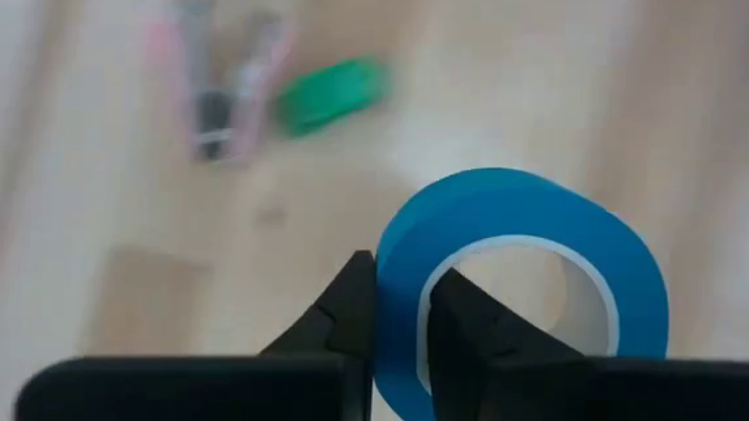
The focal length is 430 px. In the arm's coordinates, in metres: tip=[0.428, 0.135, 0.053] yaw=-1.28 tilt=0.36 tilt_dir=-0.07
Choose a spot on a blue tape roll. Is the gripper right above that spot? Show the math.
Blue tape roll: at (520, 293)
Where the gripper would land: (361, 240)
Offset right in the image: about 0.069 m
Offset up in the image: about -0.024 m
Image right, in the arm's axes = (cos(yaw), sin(yaw)) = (cos(-1.28), sin(-1.28)) = (0.287, -0.958)
Image up, in the arm's axes = (-sin(yaw), cos(yaw)) = (0.958, 0.287)
Move = offset right * image right + offset up * image up = 0.069 * (0.287, -0.958) + (-0.024) * (0.958, 0.287) = (-0.003, -0.073) m
New position = tip + move = (0.428, 0.135) + (-0.003, -0.073) = (0.425, 0.062) m
Distance to move = sqrt((-0.003)^2 + (-0.073)^2) = 0.073 m
Lined up (within 0.02 m)? 0.073 >= 0.02, so no
